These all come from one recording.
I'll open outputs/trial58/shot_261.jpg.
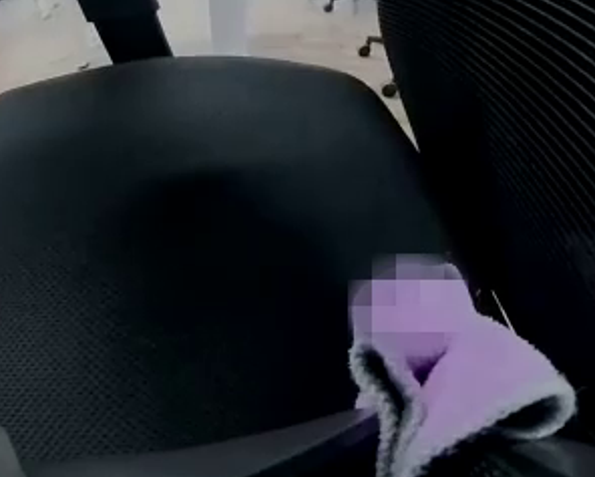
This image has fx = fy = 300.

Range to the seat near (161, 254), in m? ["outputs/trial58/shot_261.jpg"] 0.140 m
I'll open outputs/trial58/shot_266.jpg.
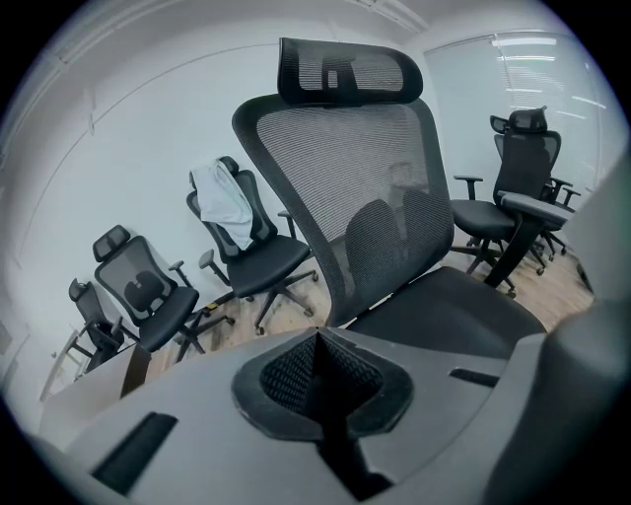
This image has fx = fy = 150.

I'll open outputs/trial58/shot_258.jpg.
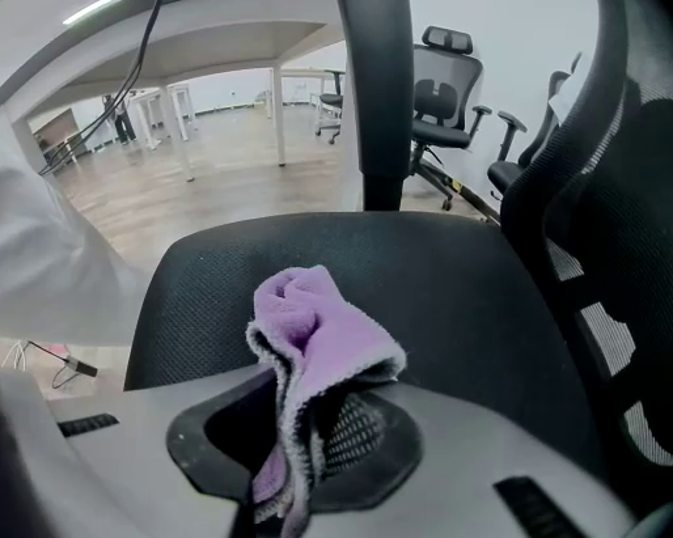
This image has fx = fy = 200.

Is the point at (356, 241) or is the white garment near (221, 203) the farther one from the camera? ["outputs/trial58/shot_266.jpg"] The white garment near (221, 203)
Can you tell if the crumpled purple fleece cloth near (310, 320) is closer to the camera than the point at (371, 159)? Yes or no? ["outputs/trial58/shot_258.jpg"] Yes
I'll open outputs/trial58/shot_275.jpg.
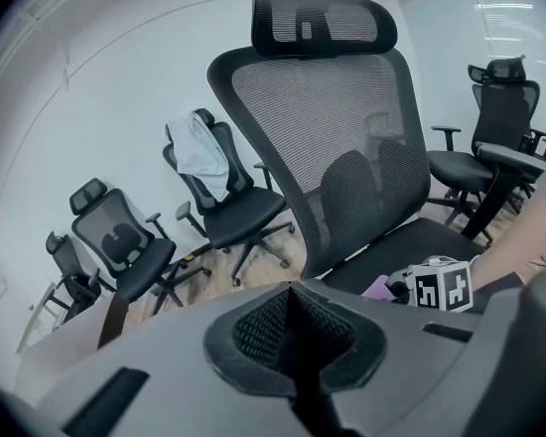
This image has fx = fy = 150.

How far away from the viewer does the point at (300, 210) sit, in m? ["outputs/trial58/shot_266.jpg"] 0.248 m
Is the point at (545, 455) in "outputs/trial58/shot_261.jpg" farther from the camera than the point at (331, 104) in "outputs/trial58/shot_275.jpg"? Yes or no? No
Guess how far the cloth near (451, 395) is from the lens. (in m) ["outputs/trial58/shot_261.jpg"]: 0.072 m
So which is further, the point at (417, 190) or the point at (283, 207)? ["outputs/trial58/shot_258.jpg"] The point at (417, 190)
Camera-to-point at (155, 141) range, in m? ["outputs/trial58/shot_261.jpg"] 0.172 m
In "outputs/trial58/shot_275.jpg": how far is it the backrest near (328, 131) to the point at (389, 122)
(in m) 0.180 m
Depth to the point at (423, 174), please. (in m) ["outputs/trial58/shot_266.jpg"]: 0.307 m
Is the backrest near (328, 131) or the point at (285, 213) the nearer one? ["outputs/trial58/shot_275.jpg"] The backrest near (328, 131)
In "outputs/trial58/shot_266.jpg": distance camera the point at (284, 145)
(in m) 0.231 m
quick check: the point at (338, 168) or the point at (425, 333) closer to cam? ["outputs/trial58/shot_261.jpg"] The point at (425, 333)
